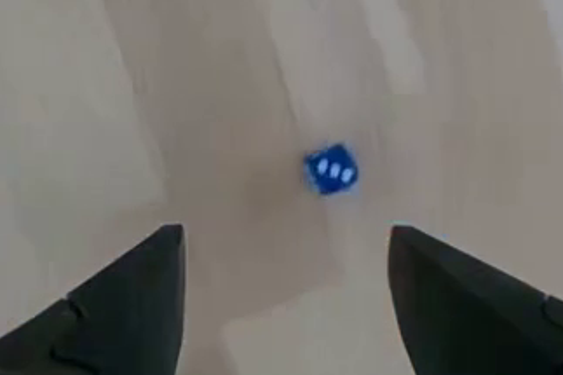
Would the gripper still be short of the small blue die at x=332, y=164 after advancing 0.1 m in the direction it points?
A. No
B. Yes

A

How far left or right should I steer the arm to line up with the small blue die at x=332, y=164 (meters)? Round it.

Right by 0.02 m

